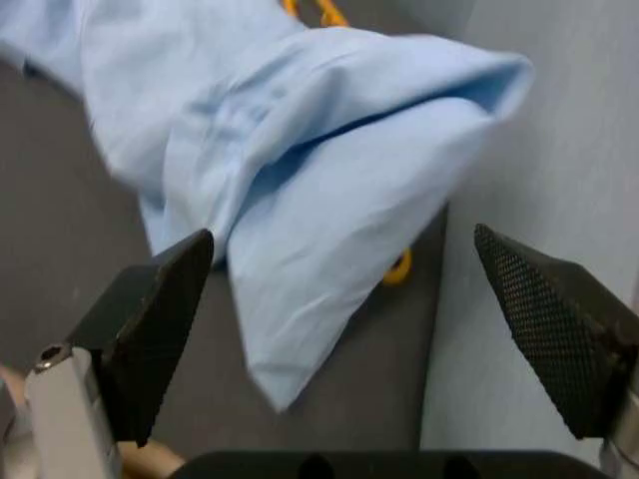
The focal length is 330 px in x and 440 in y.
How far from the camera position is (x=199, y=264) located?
110 mm

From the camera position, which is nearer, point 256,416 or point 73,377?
point 73,377

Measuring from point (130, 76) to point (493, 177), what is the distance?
1.208ft

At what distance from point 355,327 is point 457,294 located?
103 millimetres

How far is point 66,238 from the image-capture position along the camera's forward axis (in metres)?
0.309

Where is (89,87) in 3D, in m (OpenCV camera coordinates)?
(-0.220, -0.112, 0.311)

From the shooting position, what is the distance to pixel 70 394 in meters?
0.062

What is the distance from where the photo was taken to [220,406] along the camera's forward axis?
11.21 inches

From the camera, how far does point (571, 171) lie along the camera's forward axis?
232 millimetres

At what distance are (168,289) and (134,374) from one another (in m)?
0.020

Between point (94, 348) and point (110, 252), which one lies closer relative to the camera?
point (94, 348)

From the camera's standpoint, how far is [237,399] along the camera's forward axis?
0.290 metres

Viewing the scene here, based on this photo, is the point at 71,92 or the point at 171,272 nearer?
the point at 171,272

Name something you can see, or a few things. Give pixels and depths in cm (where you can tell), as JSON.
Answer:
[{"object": "armrest wall", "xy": [539, 131], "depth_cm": 27.1}, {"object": "shirt", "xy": [300, 161]}, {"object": "hanger", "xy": [399, 270]}]

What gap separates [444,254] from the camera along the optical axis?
1.215ft

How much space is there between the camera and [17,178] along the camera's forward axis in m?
0.320

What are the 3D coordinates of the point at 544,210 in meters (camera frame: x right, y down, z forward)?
(0.171, -0.017, 0.240)

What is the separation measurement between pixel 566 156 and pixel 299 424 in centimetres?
27.2
